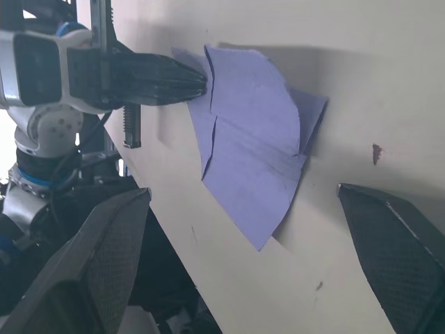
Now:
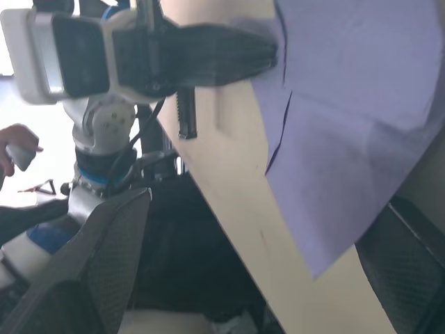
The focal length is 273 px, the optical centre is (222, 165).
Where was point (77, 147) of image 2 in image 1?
[19, 149]
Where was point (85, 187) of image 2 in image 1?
[25, 188]
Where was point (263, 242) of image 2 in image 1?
[193, 239]
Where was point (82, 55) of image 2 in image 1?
[34, 72]
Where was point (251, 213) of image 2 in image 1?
[184, 215]
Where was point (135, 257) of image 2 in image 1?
on the gripper
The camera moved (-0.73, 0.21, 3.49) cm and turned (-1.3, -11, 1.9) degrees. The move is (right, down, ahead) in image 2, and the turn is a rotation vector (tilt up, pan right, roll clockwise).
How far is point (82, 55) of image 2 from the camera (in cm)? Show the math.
Same point in image 1: (34, 72)
Lens distortion: small
With the camera's turn undone = (34, 72) rotated by (1.3, 11, -1.9) degrees = (99, 80)
Parallax in y = 80 - 55 = 25 px
Pixels from centre = 80 - 165 = -85 px
Depth = (focal length * move down - pixels from centre * move ahead) / parallax = (273 * 0.21 - (-85) * 3.49) / 25 = (57.33 - (-296.65)) / 25 = 353.98 / 25 = 14.2 cm
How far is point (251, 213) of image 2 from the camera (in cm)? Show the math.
Same point in image 1: (184, 215)
Lens distortion: small
With the camera's turn undone = (184, 215) rotated by (1.3, 11, -1.9) degrees = (238, 209)
Parallax in x = 238 - 251 = -13 px
Pixels from centre = 238 - 222 = 16 px
Depth = (focal length * move right - pixels from centre * move ahead) / parallax = (273 * (-0.73) - 16 * 3.49) / (-13) = (-199.29 - 55.84) / (-13) = -255.13 / (-13) = 19.6 cm
